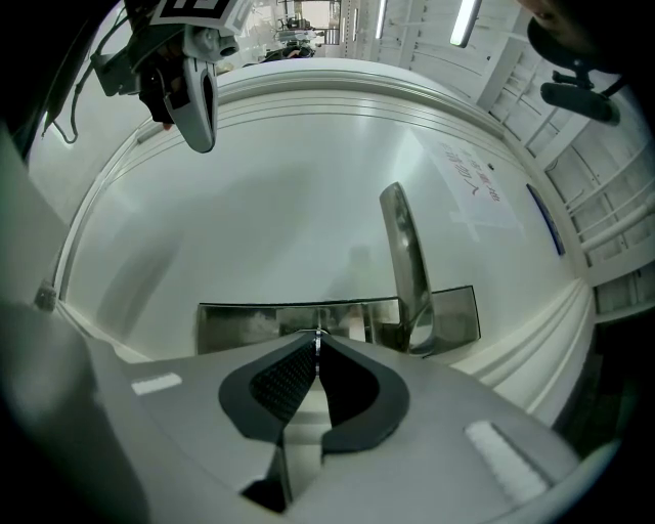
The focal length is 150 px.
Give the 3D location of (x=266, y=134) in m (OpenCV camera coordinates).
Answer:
(-0.128, -0.266, 0.266)

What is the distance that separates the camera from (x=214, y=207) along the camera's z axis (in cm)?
19.5

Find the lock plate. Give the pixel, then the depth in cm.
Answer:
(246, 325), 13.9 cm

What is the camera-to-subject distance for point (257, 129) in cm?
27.7

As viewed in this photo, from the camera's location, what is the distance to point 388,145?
0.255 metres

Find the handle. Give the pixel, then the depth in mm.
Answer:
[404,257], 103 mm

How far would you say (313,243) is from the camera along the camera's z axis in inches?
6.96

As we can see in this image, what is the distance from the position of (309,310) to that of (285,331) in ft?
0.104

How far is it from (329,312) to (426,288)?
9.2cm

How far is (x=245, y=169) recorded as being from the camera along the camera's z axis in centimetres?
22.3

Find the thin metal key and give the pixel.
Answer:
[316,334]

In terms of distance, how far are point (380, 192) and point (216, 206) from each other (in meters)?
0.244

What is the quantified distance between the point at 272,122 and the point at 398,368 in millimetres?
475

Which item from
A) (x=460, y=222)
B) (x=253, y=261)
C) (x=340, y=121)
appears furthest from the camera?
(x=340, y=121)

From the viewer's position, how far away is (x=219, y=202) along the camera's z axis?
19.8cm

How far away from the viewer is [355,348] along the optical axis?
85 mm

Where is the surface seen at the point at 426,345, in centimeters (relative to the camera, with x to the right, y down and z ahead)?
(6.7, 5.9, 8.4)

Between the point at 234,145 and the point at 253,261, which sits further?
the point at 234,145

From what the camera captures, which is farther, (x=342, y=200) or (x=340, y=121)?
(x=340, y=121)

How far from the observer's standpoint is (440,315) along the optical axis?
0.475 ft
